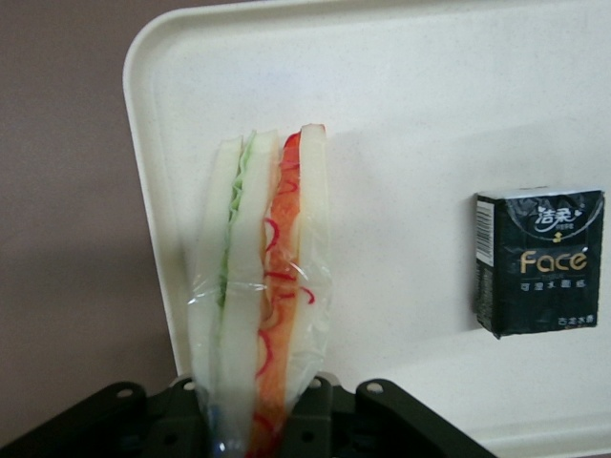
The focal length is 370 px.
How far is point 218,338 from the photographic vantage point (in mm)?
115

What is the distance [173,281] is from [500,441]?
22.3 cm

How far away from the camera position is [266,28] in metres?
0.182

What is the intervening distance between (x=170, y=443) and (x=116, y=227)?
14.6 cm

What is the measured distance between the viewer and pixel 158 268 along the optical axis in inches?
7.66

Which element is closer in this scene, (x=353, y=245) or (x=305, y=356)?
(x=305, y=356)

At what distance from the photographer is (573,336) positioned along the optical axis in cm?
22.0

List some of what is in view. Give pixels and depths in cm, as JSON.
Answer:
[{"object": "wrapped sandwich", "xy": [263, 277], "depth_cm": 12.6}]

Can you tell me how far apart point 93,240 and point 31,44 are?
101mm

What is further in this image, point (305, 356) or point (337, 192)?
point (337, 192)

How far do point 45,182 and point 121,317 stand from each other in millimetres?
83

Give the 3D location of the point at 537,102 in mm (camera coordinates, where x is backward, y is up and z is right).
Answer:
(-194, 69, 121)

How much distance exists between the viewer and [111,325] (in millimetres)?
209

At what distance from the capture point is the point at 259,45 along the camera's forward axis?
18.3cm

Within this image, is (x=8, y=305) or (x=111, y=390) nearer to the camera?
(x=111, y=390)

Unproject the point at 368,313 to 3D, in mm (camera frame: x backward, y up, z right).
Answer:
(-212, -45, 35)

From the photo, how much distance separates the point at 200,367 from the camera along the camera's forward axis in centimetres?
11.2

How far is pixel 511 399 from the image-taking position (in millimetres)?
226
